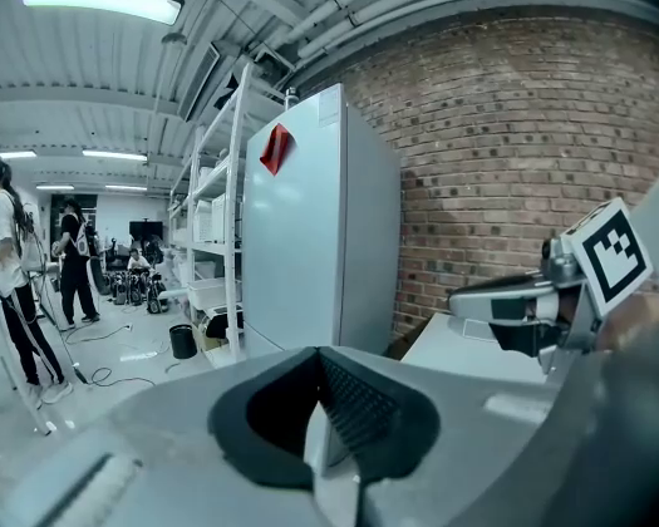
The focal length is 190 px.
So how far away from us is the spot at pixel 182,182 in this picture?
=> around 2047 millimeters
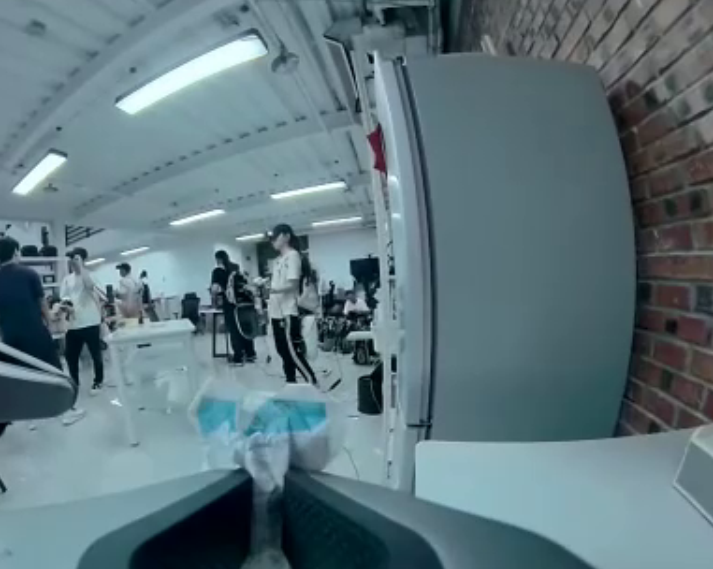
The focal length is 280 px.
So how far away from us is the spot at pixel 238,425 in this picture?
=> around 93 millimeters
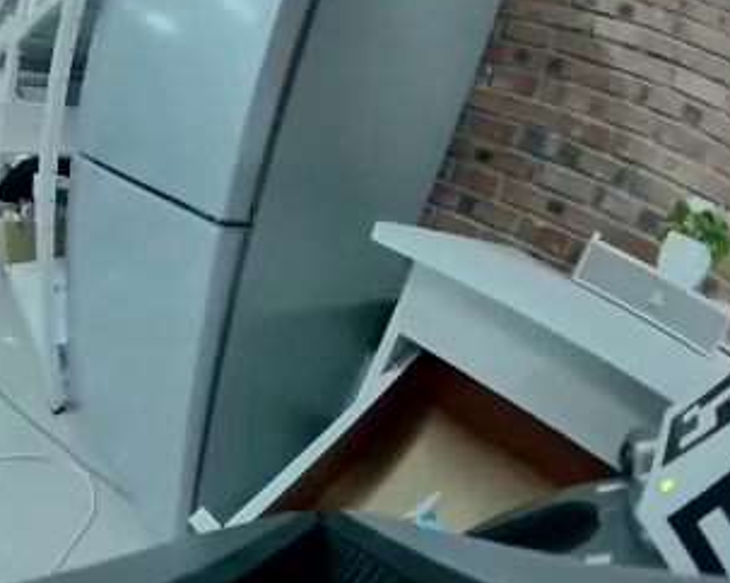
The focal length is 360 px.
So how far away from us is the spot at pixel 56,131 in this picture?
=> around 522 millimeters
